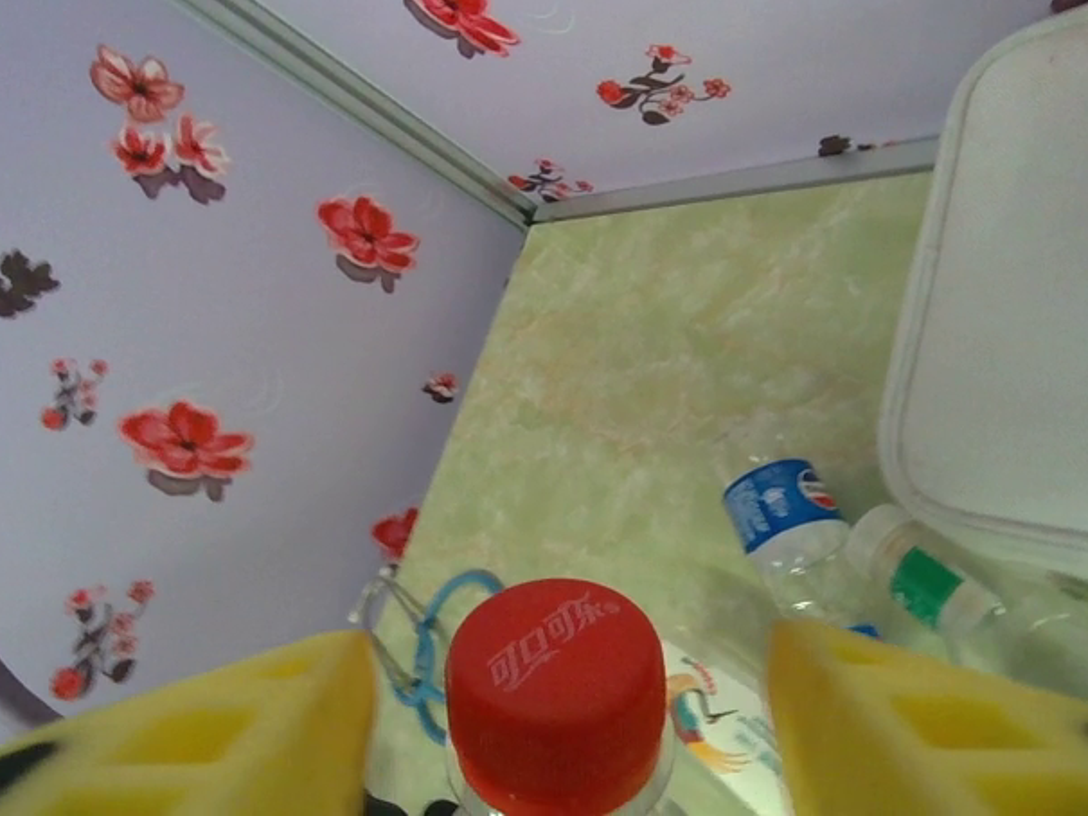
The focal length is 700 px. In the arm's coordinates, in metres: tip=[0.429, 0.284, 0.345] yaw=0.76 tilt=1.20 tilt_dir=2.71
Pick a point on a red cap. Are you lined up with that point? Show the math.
Red cap: pixel (556, 682)
Going straight down, the gripper lands at: (570, 659)
Gap right in the image ~ 0.002 m
Gap up in the image ~ -0.003 m
Image right, in the arm's axes = (cos(yaw), sin(yaw)) = (cos(0.76), sin(0.76)) = (0.725, 0.689)
Image up, in the arm's axes = (-sin(yaw), cos(yaw)) = (-0.689, 0.725)
Move = gap right * image right + gap up * image up = 0.002 * (0.725, 0.689) + (-0.003) * (-0.689, 0.725) = (0.004, -0.001) m
Goal = tip + move = (0.429, 0.284) + (0.004, -0.001) = (0.433, 0.283) m
Length of the move = sqrt(0.004**2 + (-0.001)**2) = 0.004 m
Lined up (within 0.02 m)? 0.004 < 0.02, so yes
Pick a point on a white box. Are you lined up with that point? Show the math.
White box: pixel (1038, 351)
Going straight down, the gripper lands at: (570, 659)
Gap right in the image ~ 0.050 m
Gap up in the image ~ 0.148 m
Image right, in the arm's axes = (cos(yaw), sin(yaw)) = (cos(0.76), sin(0.76)) = (0.725, 0.689)
Image up, in the arm's axes = (-sin(yaw), cos(yaw)) = (-0.689, 0.725)
Move = gap right * image right + gap up * image up = 0.050 * (0.725, 0.689) + 0.148 * (-0.689, 0.725) = (-0.066, 0.142) m
Goal = tip + move = (0.429, 0.284) + (-0.066, 0.142) = (0.363, 0.426) m
Length of the move = sqrt((-0.066)**2 + 0.142**2) = 0.157 m
Lined up (within 0.02 m)? 0.157 >= 0.02, so no
